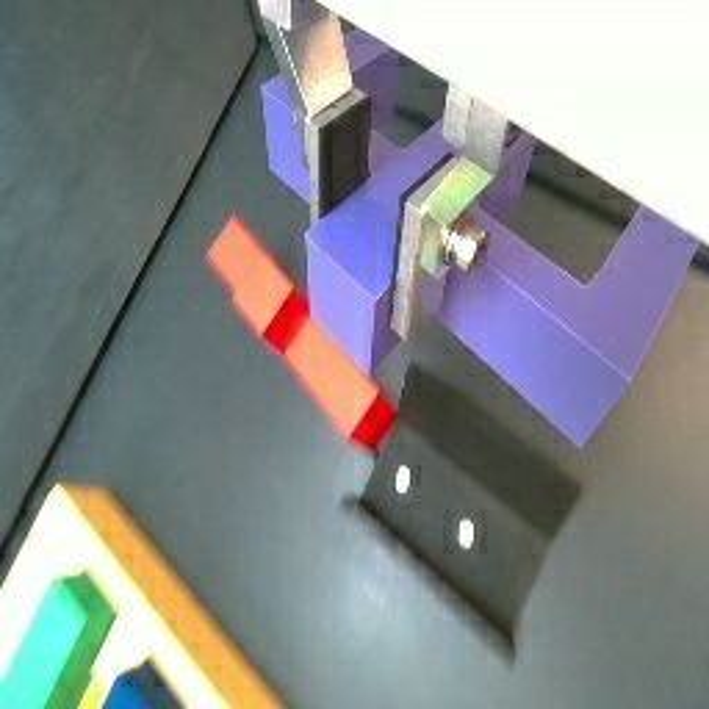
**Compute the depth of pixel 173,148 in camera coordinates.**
Approx. 41.5 centimetres

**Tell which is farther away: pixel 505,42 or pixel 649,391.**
Pixel 649,391

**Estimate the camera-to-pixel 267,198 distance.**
Approx. 40.4 centimetres

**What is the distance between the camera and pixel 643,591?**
Approx. 26.7 centimetres

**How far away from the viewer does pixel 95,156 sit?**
Approx. 38.7 centimetres

